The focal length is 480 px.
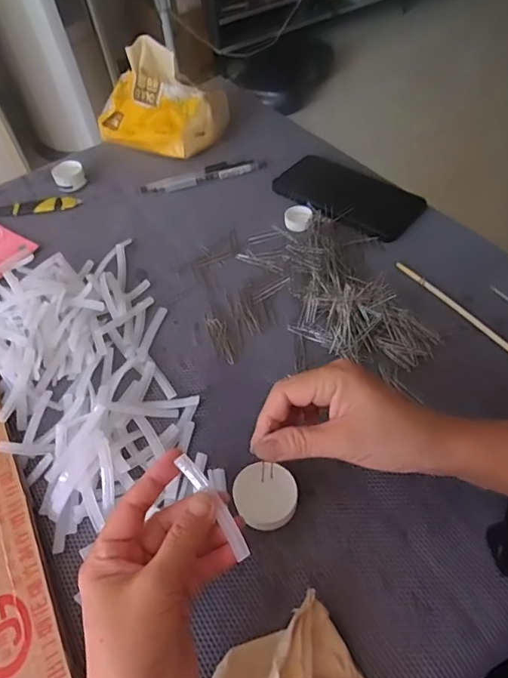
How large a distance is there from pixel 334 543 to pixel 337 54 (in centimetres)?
256.6

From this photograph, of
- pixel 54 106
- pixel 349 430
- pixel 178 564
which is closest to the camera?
pixel 178 564

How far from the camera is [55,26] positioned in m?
1.69

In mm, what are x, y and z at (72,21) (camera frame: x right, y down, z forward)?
(-638, -1111, 1711)

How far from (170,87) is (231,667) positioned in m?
0.60

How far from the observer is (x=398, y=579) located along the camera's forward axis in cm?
30.5

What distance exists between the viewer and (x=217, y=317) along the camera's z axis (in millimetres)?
453

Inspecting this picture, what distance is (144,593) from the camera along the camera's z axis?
22.7 centimetres

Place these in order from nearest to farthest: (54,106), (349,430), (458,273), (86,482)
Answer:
(349,430)
(86,482)
(458,273)
(54,106)

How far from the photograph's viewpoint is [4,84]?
1921 mm

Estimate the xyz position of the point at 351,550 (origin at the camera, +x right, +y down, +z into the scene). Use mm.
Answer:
(65, 141, 319)

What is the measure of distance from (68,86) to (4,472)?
188.4 centimetres

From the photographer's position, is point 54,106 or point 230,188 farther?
point 54,106

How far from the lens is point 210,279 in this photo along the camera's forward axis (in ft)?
1.59

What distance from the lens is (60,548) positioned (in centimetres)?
33.3

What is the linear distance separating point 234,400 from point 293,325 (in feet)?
0.30

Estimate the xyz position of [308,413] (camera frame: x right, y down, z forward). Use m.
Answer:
(0.038, 0.053, 0.341)

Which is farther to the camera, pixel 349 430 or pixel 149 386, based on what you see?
pixel 149 386

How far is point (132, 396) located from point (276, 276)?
0.593 ft

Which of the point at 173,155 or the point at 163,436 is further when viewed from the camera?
the point at 173,155

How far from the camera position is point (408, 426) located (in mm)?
276

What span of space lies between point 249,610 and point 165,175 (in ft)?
1.62

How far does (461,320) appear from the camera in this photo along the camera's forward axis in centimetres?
43.4
